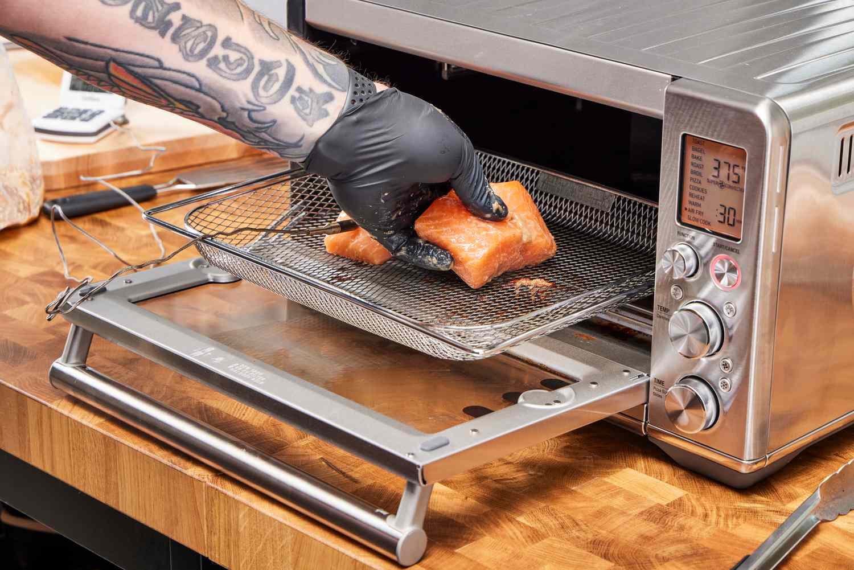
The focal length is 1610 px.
Q: distance from camera to the salmon fillet at [488, 237]?
A: 124 cm
Q: Looking at this photo, what's the depth of the black nitrile glove?
A: 120 cm
Q: camera to point [89, 246] distance pls
A: 161 cm
Q: Length of the straight line joining point [491, 208] and the black nitrile glove at [399, 169]?
A: 10 cm
